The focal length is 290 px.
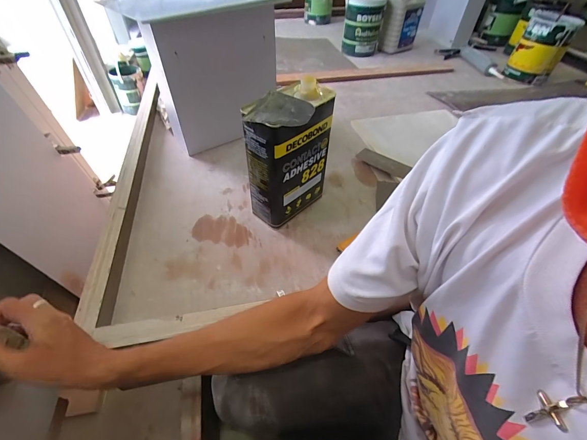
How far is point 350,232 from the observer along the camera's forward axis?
60.5 centimetres

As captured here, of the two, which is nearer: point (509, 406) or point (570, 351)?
point (570, 351)

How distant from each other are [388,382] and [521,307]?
0.30 meters

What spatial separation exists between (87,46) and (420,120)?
164.7cm

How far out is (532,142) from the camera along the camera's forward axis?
19.7 centimetres

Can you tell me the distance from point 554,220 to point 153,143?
893 mm

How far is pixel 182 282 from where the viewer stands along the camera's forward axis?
1.708ft

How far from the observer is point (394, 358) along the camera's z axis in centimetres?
42.1

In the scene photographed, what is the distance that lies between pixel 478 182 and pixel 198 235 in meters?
0.51

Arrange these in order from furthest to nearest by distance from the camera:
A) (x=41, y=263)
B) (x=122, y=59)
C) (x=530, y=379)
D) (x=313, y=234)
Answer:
1. (x=122, y=59)
2. (x=41, y=263)
3. (x=313, y=234)
4. (x=530, y=379)

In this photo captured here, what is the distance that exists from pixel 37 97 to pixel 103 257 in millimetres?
728

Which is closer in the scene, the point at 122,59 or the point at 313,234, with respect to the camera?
the point at 313,234

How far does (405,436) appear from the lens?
0.38m

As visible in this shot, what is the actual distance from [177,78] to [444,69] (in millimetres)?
1215

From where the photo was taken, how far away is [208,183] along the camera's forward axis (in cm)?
71.5

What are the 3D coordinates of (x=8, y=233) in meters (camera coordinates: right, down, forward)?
(-0.649, 0.032, 0.629)

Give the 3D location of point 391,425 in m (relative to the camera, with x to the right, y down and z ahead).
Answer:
(0.140, 0.298, 0.409)

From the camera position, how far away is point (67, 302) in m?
0.84

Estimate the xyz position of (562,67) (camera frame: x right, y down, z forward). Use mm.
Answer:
(1128, -640, 1257)

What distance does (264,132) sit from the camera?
17.92 inches

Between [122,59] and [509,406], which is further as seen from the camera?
[122,59]

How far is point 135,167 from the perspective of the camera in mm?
714

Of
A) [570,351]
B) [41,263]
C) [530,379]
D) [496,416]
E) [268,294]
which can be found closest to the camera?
[570,351]
